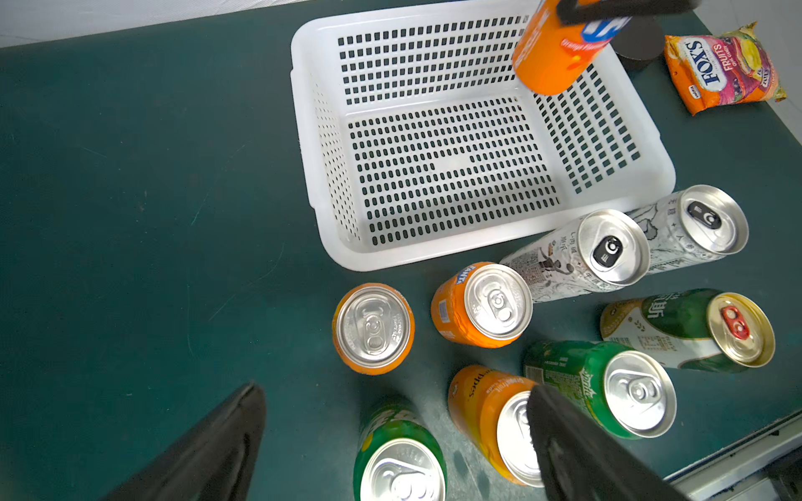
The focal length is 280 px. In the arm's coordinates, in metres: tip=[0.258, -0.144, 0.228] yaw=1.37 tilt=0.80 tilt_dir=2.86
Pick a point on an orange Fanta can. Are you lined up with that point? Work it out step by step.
Orange Fanta can: pixel (551, 56)
Going straight down, the gripper lands at: (385, 372)
Gap right in the picture ≈ 0.133 m
Gap up in the picture ≈ 0.227 m
Picture right, in the arm's axes = (cos(yaw), sin(yaw)) = (cos(1.37), sin(1.37)) = (0.199, 0.980)
Picture up, in the arm's axes = (-sin(yaw), cos(yaw)) = (-0.980, 0.199)
Move = gap right × picture right + gap up × picture up = 0.133 × (0.199, 0.980) + 0.227 × (-0.980, 0.199) = (-0.196, 0.176) m
New position = tip + move = (0.258, -0.144) + (-0.196, 0.176) = (0.062, 0.032) m
Length of the move = √((-0.196)² + 0.176²) = 0.263 m
Lined up (within 0.02 m)? 0.263 ≥ 0.02, so no
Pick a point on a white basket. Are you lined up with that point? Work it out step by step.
White basket: pixel (432, 251)
Going straight down, the gripper lands at: (385, 372)
Gap right in the picture ≈ 0.039 m
Gap up in the picture ≈ 0.085 m
Picture right, in the arm's axes = (cos(yaw), sin(yaw)) = (cos(1.37), sin(1.37)) = (0.199, 0.980)
Picture up, in the arm's axes = (-sin(yaw), cos(yaw)) = (-0.980, 0.199)
Move = gap right × picture right + gap up × picture up = 0.039 × (0.199, 0.980) + 0.085 × (-0.980, 0.199) = (-0.076, 0.055) m
New position = tip + move = (0.258, -0.144) + (-0.076, 0.055) = (0.182, -0.089) m
Length of the move = √((-0.076)² + 0.055²) = 0.094 m
Lined up (within 0.02 m)? 0.094 ≥ 0.02, so no
